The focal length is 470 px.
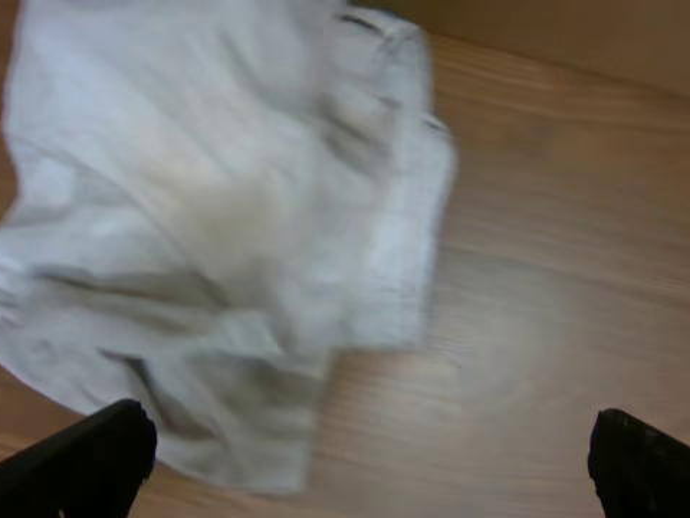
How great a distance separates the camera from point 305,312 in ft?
0.900

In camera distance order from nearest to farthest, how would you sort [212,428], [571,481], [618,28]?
[212,428] → [571,481] → [618,28]

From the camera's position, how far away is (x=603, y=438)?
0.290 feet

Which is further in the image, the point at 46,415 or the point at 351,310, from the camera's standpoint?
the point at 46,415

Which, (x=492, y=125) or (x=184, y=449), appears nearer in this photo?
(x=184, y=449)

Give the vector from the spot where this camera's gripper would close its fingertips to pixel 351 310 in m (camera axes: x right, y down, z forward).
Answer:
(0.000, -0.003, 0.188)

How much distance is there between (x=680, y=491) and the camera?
0.066 meters

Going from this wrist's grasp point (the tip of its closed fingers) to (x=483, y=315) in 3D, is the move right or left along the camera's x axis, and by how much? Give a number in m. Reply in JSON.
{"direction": "right", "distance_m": 0.101}

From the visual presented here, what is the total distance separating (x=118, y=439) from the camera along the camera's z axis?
0.087m

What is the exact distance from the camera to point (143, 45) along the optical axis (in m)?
0.267

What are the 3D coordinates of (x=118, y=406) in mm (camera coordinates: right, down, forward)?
(-42, 28, 90)

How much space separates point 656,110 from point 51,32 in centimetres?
43.6

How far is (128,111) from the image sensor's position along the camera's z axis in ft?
0.896

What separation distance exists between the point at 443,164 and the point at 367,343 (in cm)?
12.6

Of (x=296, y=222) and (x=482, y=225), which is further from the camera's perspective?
(x=482, y=225)

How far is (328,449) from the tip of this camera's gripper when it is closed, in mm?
266

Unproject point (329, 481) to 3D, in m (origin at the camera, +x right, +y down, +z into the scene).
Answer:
(-0.011, 0.160, 0.337)

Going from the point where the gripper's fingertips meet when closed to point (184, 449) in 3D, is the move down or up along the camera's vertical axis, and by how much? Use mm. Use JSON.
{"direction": "down", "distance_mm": 75}

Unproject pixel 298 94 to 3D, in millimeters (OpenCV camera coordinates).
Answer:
(-25, -90, 256)

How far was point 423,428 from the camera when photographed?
0.340 meters

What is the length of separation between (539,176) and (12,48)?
16.96 inches

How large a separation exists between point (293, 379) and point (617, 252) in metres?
0.267

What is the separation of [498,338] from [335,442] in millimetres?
143

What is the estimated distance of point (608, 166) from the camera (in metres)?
0.362

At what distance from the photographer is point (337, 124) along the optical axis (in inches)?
10.22

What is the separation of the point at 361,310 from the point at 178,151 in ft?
0.461

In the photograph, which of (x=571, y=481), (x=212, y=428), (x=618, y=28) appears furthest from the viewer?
(x=618, y=28)
